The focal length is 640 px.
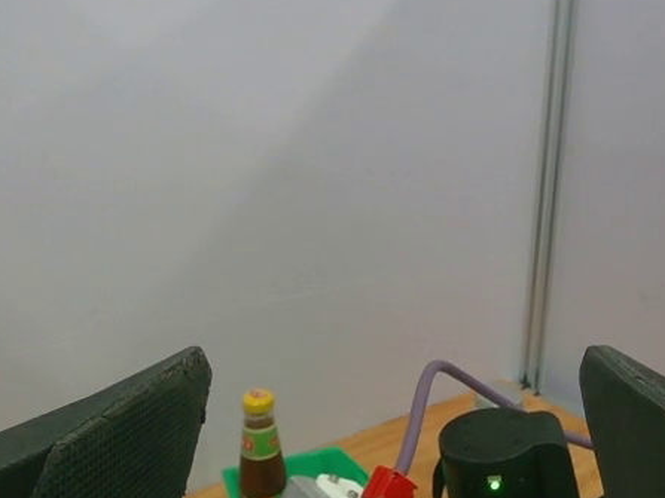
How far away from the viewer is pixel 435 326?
0.998m

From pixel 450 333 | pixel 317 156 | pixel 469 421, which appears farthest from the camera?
pixel 450 333

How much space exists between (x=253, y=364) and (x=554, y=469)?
56.2 centimetres

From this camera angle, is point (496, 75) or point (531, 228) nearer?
point (496, 75)

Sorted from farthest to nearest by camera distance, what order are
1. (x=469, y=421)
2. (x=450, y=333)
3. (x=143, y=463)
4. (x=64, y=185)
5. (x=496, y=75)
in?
(x=450, y=333) > (x=496, y=75) > (x=64, y=185) > (x=469, y=421) > (x=143, y=463)

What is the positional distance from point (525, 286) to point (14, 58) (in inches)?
32.38

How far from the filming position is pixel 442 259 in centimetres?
97.8

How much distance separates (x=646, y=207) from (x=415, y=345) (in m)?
0.404

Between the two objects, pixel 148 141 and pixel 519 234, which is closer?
pixel 148 141

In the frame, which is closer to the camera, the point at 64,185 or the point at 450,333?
the point at 64,185

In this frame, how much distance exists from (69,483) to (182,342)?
2.353 feet

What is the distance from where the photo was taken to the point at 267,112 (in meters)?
0.778

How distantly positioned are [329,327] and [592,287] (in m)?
0.445

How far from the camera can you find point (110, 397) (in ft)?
0.349

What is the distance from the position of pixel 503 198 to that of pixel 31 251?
677 millimetres

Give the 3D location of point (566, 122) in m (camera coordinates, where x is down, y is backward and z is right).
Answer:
(-0.205, -1.014, 0.380)

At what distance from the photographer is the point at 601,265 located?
99.2cm

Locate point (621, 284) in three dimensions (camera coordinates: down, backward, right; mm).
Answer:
(56, -964, 453)

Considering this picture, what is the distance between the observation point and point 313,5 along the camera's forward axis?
780 millimetres

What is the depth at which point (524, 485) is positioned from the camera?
321 millimetres

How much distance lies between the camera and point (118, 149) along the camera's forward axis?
699 mm

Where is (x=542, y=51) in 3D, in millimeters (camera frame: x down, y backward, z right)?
(-313, -995, 333)

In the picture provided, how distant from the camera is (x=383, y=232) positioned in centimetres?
90.7
